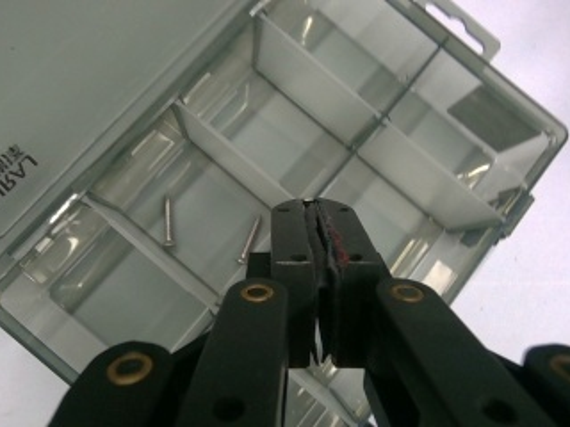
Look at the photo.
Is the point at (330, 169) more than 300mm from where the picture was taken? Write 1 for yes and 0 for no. 0
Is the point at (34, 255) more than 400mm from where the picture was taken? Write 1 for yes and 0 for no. 0
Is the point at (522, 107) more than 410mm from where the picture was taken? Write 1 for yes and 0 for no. 0
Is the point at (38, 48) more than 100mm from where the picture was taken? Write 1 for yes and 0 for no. 1
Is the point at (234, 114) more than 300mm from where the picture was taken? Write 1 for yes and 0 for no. 0
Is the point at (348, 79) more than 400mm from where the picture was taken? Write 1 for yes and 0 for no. 0
